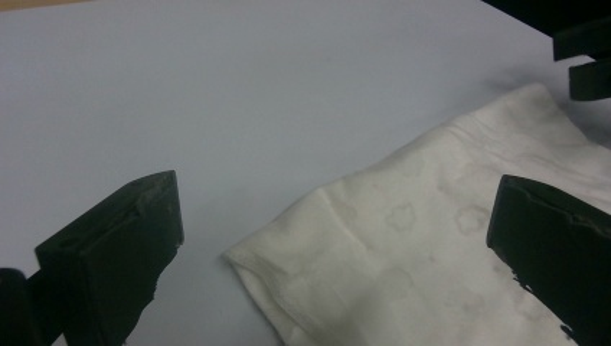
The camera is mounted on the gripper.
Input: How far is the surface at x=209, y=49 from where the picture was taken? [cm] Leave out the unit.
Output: 24
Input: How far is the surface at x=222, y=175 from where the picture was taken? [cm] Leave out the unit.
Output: 17
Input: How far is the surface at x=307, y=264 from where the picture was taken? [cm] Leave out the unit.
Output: 14
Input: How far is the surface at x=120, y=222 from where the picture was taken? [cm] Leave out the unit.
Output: 6
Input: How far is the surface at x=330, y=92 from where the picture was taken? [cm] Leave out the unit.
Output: 23
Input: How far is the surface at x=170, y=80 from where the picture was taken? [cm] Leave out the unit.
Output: 21
